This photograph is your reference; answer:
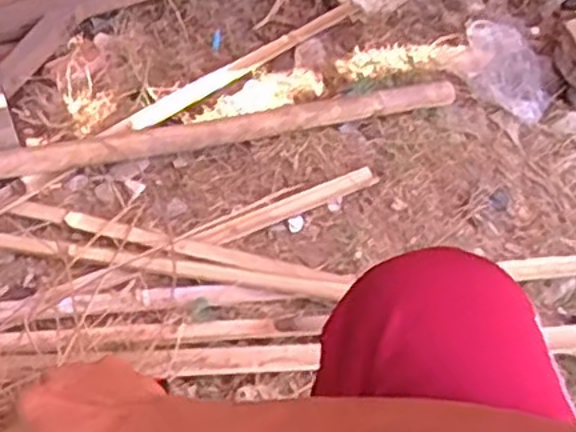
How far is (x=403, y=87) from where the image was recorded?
50.55 inches

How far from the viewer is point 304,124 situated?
1.21 m

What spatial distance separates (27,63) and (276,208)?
468 millimetres

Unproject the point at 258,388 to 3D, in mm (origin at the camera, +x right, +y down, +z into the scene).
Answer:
(-34, 194, 907)

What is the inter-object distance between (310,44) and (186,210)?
454 millimetres

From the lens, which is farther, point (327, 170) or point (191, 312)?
point (327, 170)

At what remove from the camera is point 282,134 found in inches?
47.25

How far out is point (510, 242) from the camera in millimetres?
1113

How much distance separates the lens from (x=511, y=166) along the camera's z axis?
1238 mm

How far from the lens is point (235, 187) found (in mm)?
1140

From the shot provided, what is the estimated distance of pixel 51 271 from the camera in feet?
3.31

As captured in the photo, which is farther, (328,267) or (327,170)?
(327,170)

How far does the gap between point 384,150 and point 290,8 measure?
16.31 inches

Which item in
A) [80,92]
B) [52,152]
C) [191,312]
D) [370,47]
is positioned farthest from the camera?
[370,47]

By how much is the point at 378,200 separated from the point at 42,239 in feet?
1.50

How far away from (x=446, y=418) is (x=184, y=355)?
0.59 m

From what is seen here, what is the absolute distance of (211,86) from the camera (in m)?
1.28

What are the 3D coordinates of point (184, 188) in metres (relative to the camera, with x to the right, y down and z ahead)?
(-0.147, -0.039, 1.137)

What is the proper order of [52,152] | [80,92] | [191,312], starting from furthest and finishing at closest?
[80,92]
[52,152]
[191,312]

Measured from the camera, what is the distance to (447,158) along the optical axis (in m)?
1.21

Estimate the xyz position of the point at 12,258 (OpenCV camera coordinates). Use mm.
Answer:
(-359, 55, 1028)

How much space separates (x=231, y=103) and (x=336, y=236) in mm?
336
